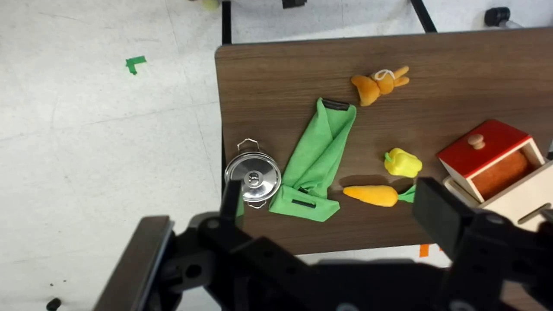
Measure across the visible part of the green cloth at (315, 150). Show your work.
Physical size: about 23.7 cm
Opposite edges: (302, 217), (326, 99)
Apparent size = sqrt((326 - 302)^2 + (217 - 99)^2) = 120 px
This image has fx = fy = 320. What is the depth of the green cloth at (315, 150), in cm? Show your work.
Distance from the camera = focal length * physical size / apparent size = 320 * 23.7 / 120 = 63.2 cm
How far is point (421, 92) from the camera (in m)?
0.567
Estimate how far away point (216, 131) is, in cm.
136.0
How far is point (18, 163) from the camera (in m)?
1.366
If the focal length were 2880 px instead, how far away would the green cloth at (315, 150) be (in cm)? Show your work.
Distance from the camera = focal length * physical size / apparent size = 2880 * 23.7 / 120 = 568.8 cm
